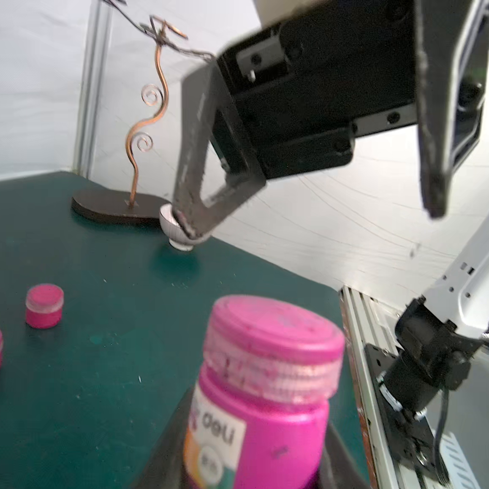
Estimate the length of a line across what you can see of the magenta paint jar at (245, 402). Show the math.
Real size: about 3.2 cm
Edge pixels: (194, 392), (327, 420)
Size in the image = sqrt((327 - 194)^2 + (420 - 392)^2) = 136 px
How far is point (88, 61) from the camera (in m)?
0.63
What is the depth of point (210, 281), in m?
0.51
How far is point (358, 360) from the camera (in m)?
0.48
